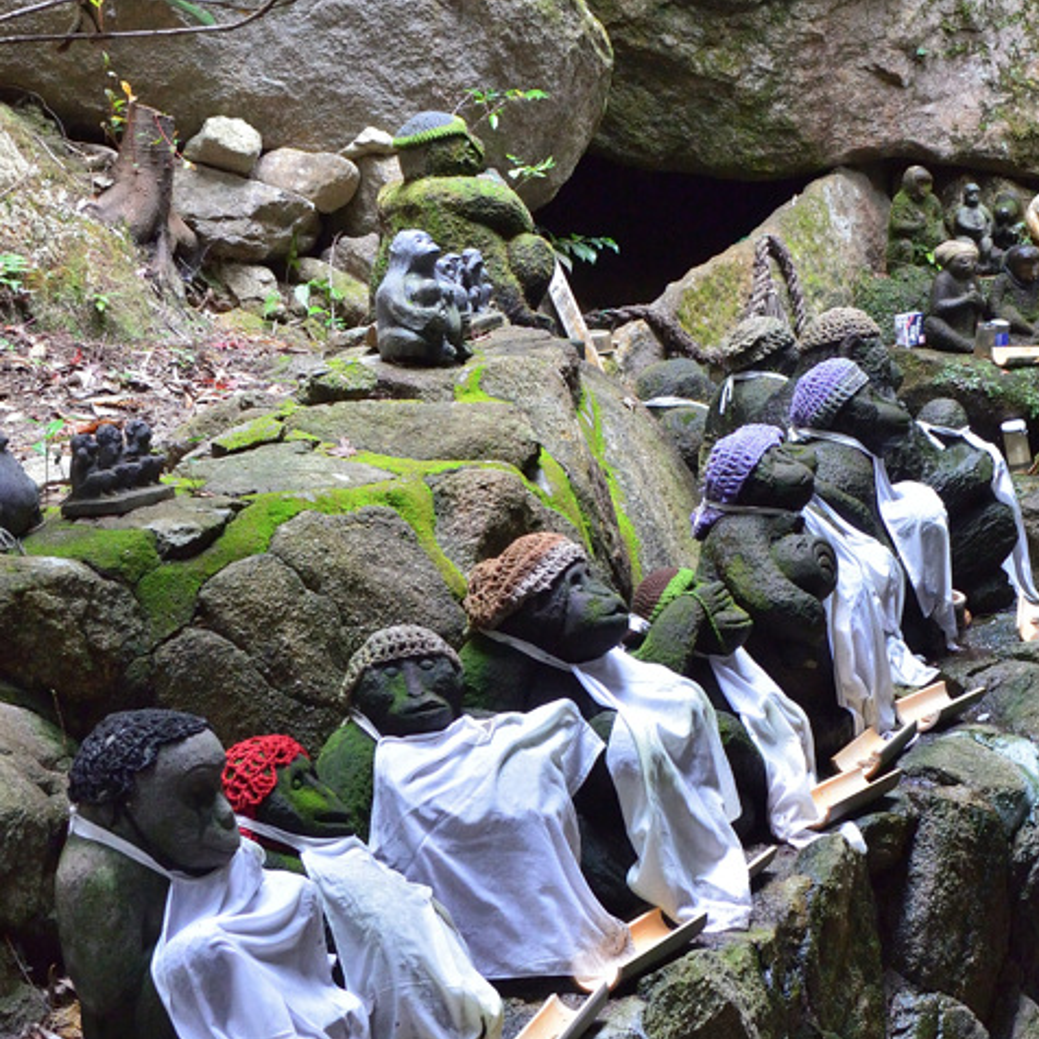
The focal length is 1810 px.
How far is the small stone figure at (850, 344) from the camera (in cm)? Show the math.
Endpoints: (799, 369), (899, 370)
Actual span ≈ 27.5 cm
Span in the image = √((899 - 799)² + (370 - 369)²) = 100 px
Distance from the camera = focal length · actual span / span in the image = 1810 · 27.5 / 100 = 497.8 cm
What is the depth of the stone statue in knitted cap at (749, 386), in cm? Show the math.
Endpoints: (783, 319), (702, 459)
Actual span ≈ 45.7 cm
Span in the image = √((783 - 702)² + (459 - 319)²) = 162 px
Distance from the camera = focal length · actual span / span in the image = 1810 · 45.7 / 162 = 510.6 cm
